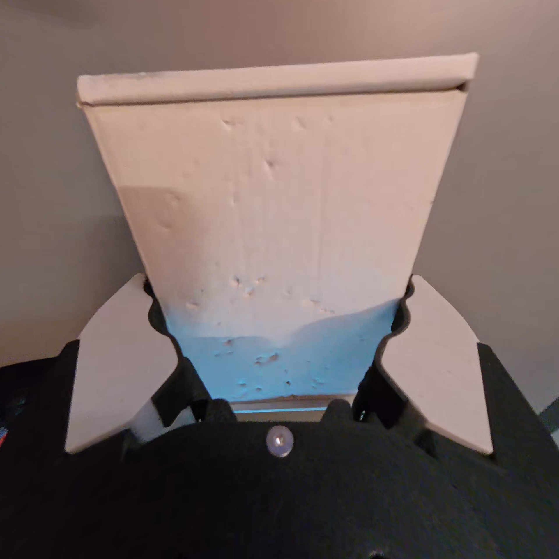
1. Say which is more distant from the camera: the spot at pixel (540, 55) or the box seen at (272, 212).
spot at pixel (540, 55)
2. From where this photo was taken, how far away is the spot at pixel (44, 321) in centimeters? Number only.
16.8
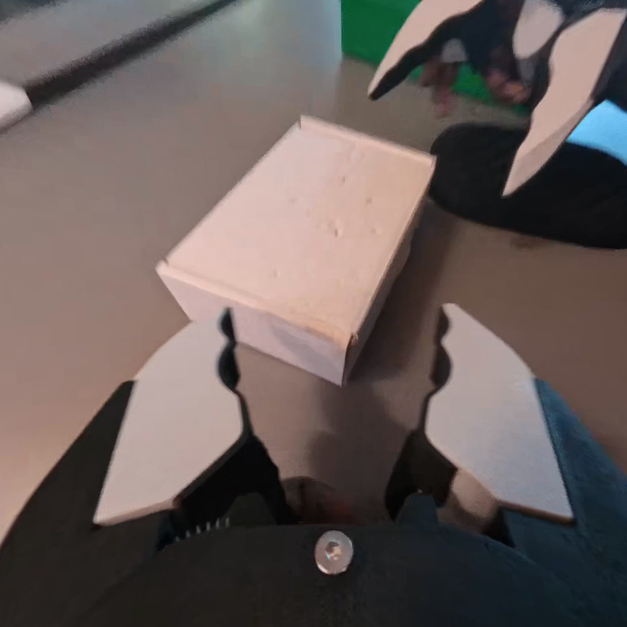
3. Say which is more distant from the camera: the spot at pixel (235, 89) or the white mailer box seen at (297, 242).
spot at pixel (235, 89)
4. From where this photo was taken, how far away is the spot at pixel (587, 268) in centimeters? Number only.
23.6
